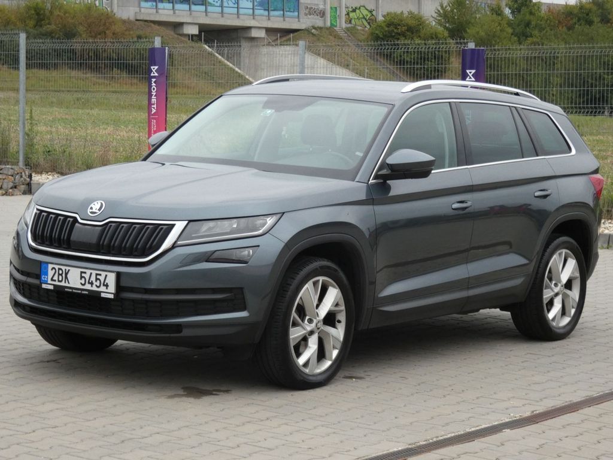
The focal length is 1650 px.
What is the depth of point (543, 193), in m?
10.357
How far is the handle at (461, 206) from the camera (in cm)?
957.2
